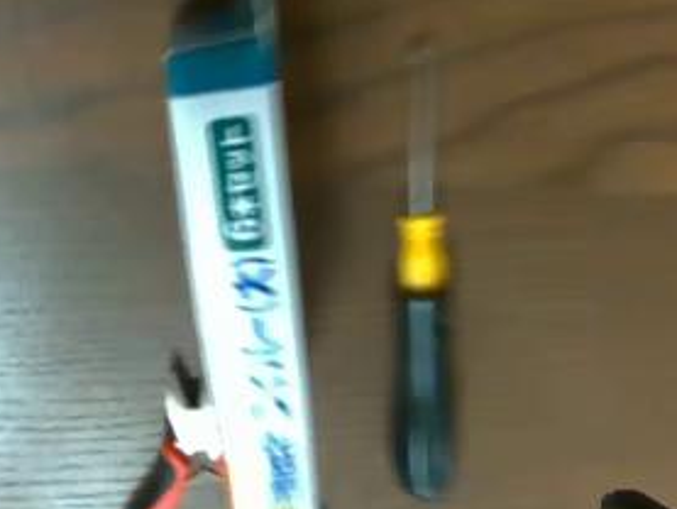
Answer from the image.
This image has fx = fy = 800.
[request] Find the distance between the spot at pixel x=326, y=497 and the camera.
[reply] Approximately 28.4 cm.
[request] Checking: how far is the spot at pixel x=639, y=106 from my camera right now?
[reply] The camera is 25.5 cm from the spot at pixel x=639, y=106.
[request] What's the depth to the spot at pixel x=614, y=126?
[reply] It's roughly 25.6 cm from the lens.
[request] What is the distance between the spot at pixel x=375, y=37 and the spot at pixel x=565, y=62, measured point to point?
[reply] 5.9 cm or so.
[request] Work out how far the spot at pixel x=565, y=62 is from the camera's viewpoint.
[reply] 24.6 cm from the camera.
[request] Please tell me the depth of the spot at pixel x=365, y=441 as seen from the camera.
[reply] Somewhere near 27.9 cm.
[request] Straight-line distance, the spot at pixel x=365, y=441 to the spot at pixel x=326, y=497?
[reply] Around 2.6 cm, point to point.
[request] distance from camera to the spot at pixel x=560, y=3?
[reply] Roughly 24.0 cm.
